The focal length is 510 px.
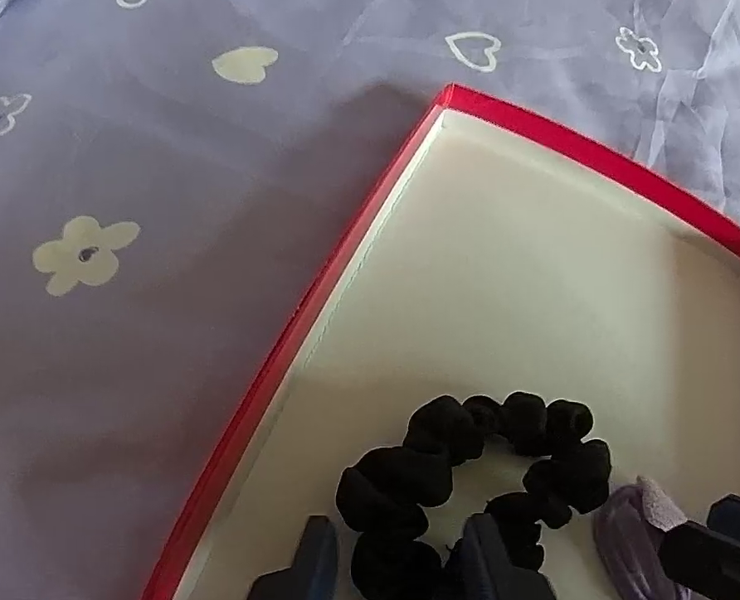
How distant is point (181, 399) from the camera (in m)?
0.15

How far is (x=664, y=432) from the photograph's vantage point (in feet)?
0.57

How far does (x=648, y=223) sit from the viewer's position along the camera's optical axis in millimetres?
260

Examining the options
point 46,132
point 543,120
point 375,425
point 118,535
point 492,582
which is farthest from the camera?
point 543,120

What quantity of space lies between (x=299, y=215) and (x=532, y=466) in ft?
0.42

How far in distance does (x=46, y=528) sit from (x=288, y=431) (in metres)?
0.08

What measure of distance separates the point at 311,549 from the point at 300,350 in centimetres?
7.3

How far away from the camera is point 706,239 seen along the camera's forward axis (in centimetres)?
25.5

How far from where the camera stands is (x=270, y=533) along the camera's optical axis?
0.422ft

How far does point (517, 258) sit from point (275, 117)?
135 mm

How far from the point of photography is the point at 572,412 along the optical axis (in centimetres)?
15.0

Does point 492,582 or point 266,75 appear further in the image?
point 266,75

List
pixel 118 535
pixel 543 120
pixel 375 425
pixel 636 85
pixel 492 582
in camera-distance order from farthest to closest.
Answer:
1. pixel 636 85
2. pixel 543 120
3. pixel 375 425
4. pixel 118 535
5. pixel 492 582

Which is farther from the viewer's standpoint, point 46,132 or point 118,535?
point 46,132

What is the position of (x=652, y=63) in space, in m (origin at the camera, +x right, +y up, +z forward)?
(0.210, 0.196, 0.324)

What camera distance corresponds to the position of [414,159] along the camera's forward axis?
234mm

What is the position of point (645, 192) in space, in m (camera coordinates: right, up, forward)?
(0.153, 0.067, 0.257)

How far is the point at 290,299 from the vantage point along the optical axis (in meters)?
0.18

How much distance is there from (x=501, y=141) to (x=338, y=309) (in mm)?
150

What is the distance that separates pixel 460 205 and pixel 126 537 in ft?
0.62

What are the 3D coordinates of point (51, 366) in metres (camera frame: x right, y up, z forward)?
(-0.106, -0.017, 0.145)

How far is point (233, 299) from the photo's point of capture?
17.3 centimetres

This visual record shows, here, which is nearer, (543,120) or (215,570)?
(215,570)
